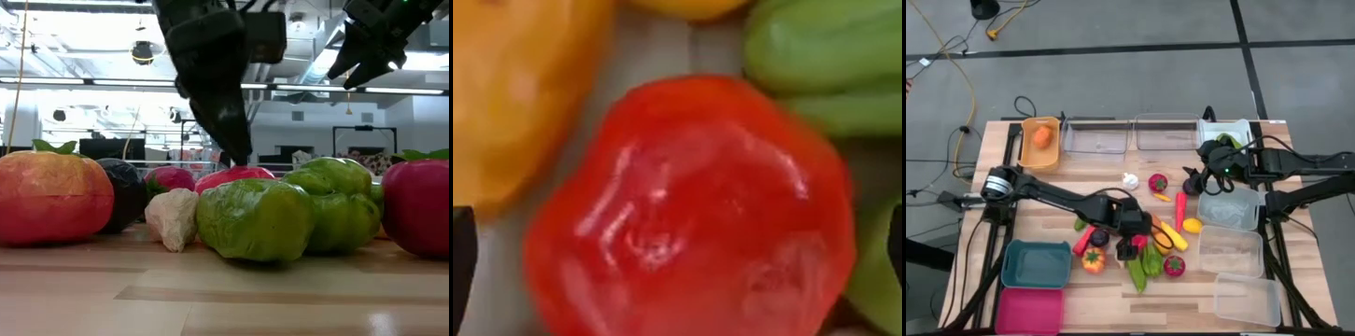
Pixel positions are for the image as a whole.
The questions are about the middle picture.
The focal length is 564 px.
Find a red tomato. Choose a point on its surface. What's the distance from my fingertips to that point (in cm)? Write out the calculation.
Where the fingertips would meet: at (684, 235), depth ≈ 11.0 cm
Red tomato: at (688, 236), depth ≈ 11.6 cm
Ahead = object depth − fingertip depth = 11.6 − 11.0 = 0.6 cm
Right of the fingertips ≈ 0.1 cm
Down from the fingertips ≈ 0.1 cm
Straight-line distance = √(ahead² + right² + down²) = √(0.6² + 0.1² + 0.1²) = 0.6 cm
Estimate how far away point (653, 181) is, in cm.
11.6
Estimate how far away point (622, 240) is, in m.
0.12
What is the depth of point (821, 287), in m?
0.12
